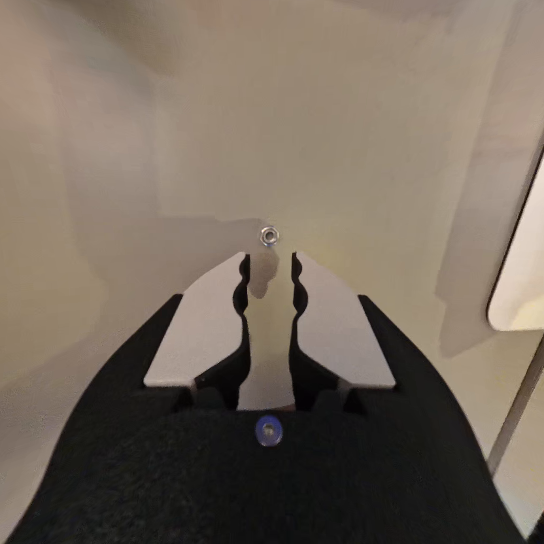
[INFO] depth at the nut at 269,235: 17.3 cm
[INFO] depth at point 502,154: 18.5 cm
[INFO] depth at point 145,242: 15.9 cm
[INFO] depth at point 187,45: 13.2 cm
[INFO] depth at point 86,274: 15.9 cm
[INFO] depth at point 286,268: 18.3 cm
